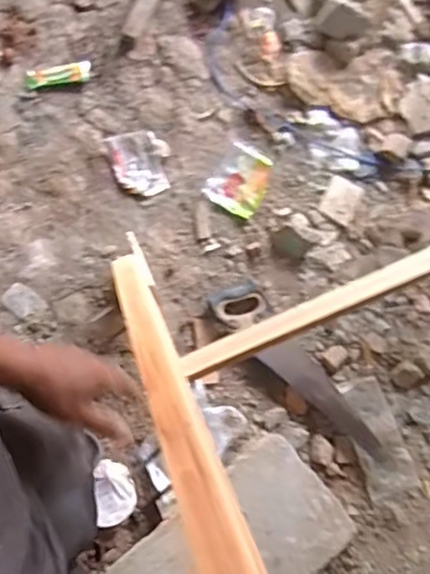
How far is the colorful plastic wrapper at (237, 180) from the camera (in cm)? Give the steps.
Edge pixels: (258, 150), (223, 209)
True span ≈ 16.4 cm
Span in pixels = √((258 − 223)² + (209 − 150)²) = 69 px
Focal length ≈ 620 px
Depth = focal length × true span ÷ span in pixels = 620 × 16.4 ÷ 69 = 147.4 cm
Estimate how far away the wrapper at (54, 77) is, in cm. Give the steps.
Edge pixels: (24, 81), (90, 70)
True span ≈ 16.3 cm
Span in pixels = √((90 − 24)² + (81 − 70)²) = 67 px
Depth = focal length × true span ÷ span in pixels = 620 × 16.3 ÷ 67 = 150.8 cm
